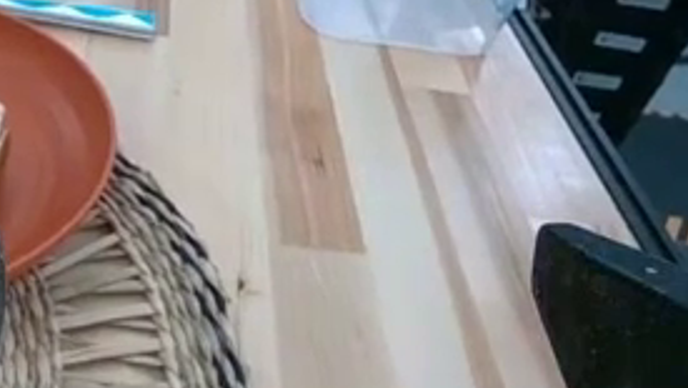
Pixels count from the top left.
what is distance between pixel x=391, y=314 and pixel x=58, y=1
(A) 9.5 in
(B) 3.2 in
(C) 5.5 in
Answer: (A)
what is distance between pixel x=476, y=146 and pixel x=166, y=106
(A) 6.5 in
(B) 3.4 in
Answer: (A)
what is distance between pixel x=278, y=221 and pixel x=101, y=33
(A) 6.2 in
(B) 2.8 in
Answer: (A)
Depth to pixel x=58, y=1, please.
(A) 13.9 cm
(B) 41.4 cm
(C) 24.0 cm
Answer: (B)
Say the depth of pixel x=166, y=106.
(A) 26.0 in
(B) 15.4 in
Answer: (B)
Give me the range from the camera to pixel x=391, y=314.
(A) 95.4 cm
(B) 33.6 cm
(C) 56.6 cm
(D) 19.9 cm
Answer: (B)
